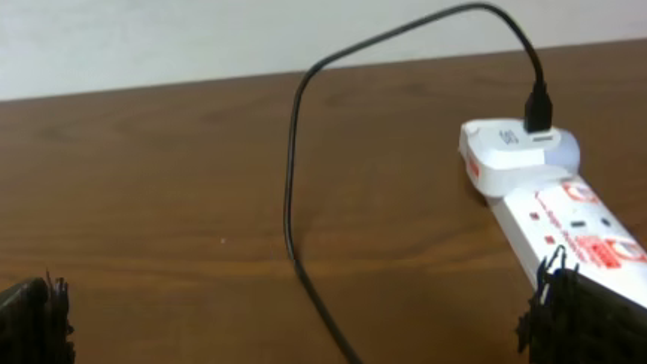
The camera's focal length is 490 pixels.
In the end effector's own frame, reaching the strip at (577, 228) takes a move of 18.0 centimetres to the right, 10.2 centimetres down and 18.2 centimetres forward.
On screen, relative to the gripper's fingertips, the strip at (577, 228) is higher.
